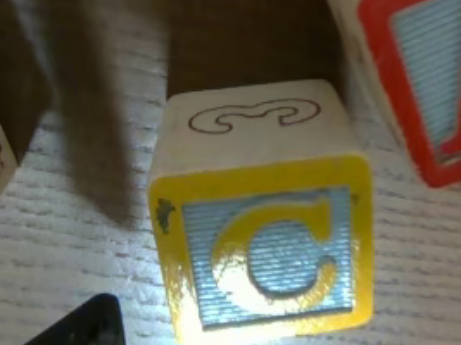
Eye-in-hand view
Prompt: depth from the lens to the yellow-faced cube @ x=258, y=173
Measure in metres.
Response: 0.073 metres

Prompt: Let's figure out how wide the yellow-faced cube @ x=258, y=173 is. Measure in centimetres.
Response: 2.9 centimetres

